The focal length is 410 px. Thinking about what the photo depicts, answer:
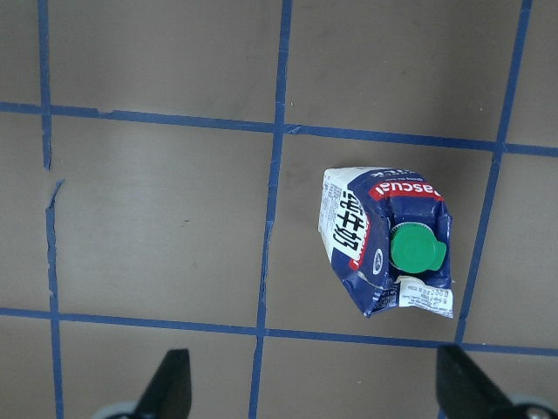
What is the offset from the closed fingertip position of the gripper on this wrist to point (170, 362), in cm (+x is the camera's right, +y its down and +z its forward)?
(-4.8, -0.7, -2.7)

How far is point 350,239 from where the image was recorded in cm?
32.4

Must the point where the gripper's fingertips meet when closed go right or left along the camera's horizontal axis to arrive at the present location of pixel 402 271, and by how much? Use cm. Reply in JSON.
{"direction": "right", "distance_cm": 6.9}

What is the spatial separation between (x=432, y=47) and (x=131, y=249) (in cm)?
38.8

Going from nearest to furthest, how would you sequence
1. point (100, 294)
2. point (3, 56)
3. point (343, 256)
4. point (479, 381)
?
point (479, 381)
point (343, 256)
point (3, 56)
point (100, 294)

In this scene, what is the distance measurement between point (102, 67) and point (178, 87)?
7.9cm

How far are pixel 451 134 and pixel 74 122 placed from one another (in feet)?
1.311

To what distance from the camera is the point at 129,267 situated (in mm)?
466

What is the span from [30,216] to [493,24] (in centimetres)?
53.3

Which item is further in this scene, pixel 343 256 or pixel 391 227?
pixel 343 256

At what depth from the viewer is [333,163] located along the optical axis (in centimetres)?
43.9

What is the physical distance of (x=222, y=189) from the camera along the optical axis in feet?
1.460

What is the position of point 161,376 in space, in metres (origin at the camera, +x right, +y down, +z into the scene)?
(-0.037, 0.051, 0.125)

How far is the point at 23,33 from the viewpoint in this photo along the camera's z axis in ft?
1.339

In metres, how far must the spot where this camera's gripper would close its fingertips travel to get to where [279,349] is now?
0.349

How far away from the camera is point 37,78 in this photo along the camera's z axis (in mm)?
418

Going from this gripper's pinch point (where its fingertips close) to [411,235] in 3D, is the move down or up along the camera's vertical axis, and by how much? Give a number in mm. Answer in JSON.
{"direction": "up", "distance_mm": 41}

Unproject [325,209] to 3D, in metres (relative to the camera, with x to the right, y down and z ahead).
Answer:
(0.045, 0.000, 0.405)

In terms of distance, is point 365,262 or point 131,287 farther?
point 131,287

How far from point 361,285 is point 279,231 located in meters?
0.185

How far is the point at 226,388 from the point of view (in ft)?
1.651

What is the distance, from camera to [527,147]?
0.435 metres

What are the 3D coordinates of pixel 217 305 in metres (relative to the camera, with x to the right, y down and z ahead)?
(-0.074, 0.112, 0.477)

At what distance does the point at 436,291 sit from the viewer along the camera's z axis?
26.1 centimetres

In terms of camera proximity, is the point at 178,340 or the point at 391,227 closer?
the point at 391,227

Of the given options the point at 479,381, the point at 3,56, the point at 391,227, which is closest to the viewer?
the point at 479,381

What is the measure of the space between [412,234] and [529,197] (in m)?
0.269
